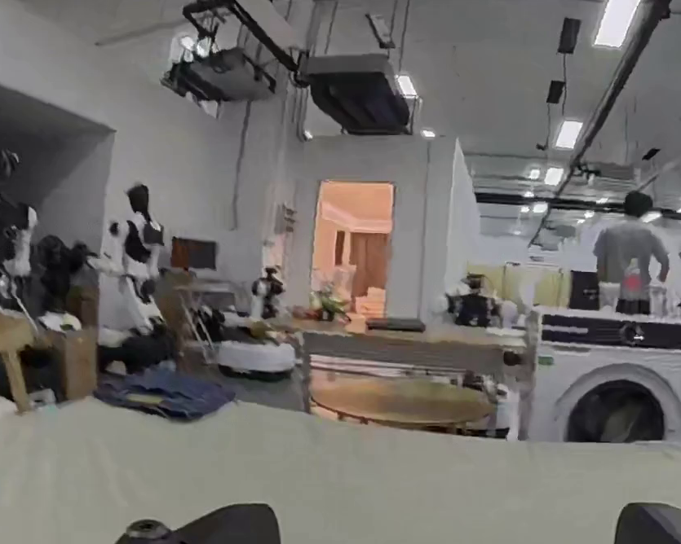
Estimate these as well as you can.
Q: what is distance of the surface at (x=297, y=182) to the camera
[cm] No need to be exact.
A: 697 cm
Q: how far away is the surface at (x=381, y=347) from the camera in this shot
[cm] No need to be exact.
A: 161 cm
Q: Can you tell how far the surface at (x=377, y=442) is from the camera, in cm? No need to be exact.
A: 90 cm
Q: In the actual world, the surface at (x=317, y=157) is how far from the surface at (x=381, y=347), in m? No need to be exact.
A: 5.72 m
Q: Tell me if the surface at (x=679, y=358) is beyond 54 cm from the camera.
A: yes
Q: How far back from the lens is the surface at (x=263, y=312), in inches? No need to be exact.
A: 154 in
